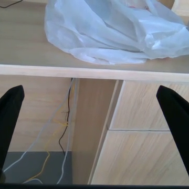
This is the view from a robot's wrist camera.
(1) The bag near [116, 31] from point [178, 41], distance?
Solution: 9.0 centimeters
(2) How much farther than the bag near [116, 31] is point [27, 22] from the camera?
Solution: 14.5 centimeters
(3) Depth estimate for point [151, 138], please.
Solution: 42.8 centimeters
